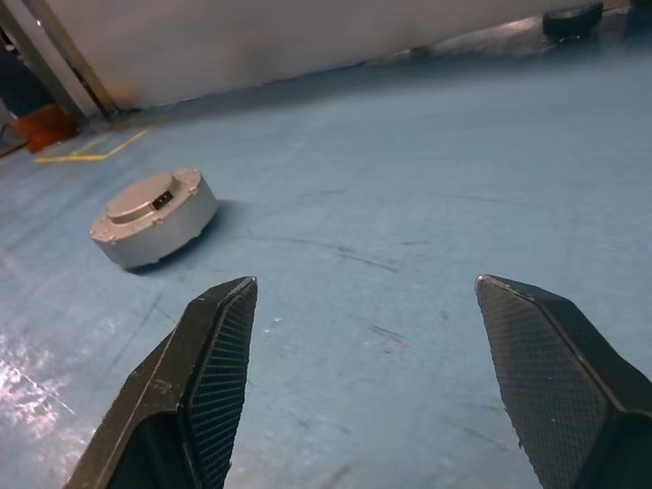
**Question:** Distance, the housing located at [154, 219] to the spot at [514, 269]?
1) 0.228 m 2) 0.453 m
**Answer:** 1) 0.228 m

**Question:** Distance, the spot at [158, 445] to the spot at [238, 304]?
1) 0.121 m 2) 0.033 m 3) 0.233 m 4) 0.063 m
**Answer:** 2) 0.033 m

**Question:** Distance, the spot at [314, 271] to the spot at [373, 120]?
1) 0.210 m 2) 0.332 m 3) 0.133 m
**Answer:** 1) 0.210 m

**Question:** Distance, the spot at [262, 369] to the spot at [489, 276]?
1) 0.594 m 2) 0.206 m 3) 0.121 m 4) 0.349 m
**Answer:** 3) 0.121 m

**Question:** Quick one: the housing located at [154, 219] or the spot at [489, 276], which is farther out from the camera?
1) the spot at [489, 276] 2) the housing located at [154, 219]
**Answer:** 2) the housing located at [154, 219]

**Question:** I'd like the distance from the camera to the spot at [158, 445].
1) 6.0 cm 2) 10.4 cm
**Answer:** 1) 6.0 cm

